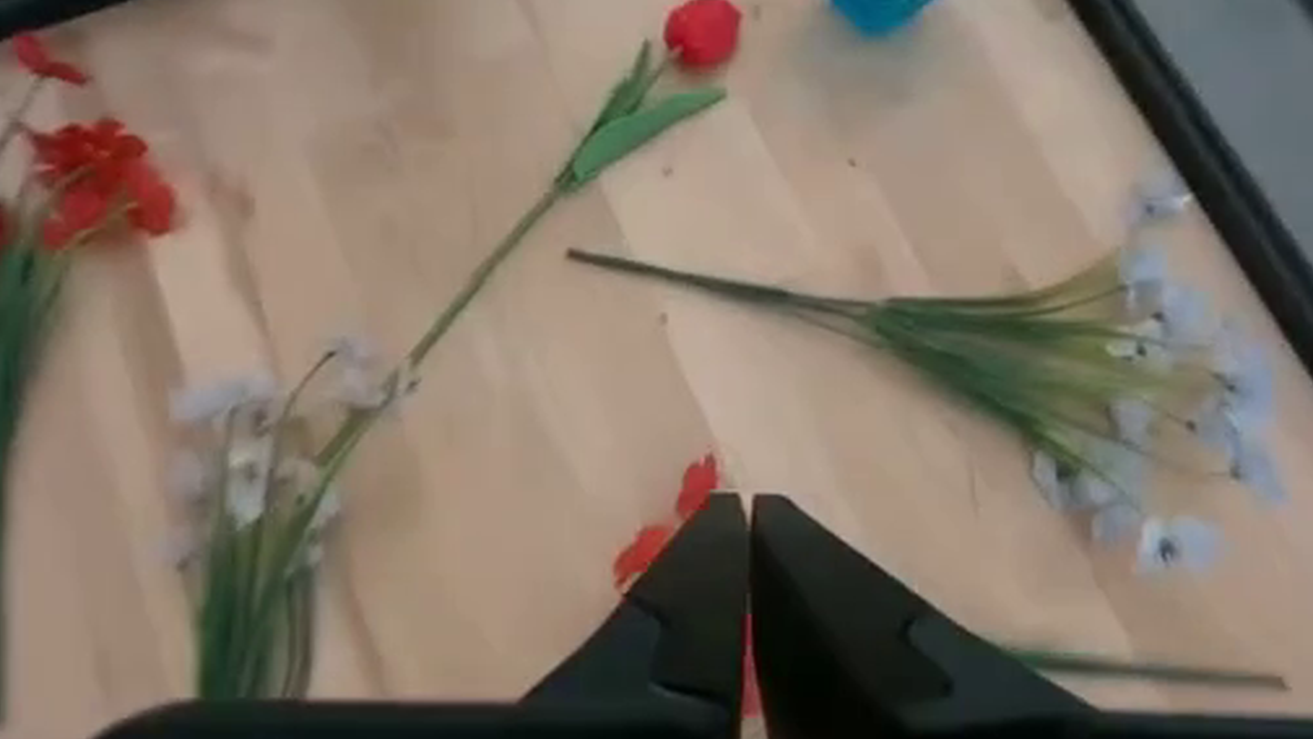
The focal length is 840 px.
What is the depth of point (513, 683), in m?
0.39
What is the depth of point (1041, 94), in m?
0.48
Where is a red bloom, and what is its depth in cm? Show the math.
Position in the image: (700, 32)
Endpoints: (664, 32), (737, 32)
Apparent span = 737 - 664 = 73 px
Actual span ≈ 4.1 cm
Distance from the camera = focal length × actual span / apparent span = 840 × 4.1 / 73 = 47.2 cm
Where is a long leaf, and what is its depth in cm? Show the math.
Position in the image: (625, 136)
Endpoints: (570, 169), (701, 89)
Apparent span = √((701 - 570)² + (169 - 89)²) = 153 px
Actual span ≈ 8.8 cm
Distance from the camera = focal length × actual span / apparent span = 840 × 8.8 / 153 = 48.3 cm
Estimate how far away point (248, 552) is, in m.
0.38
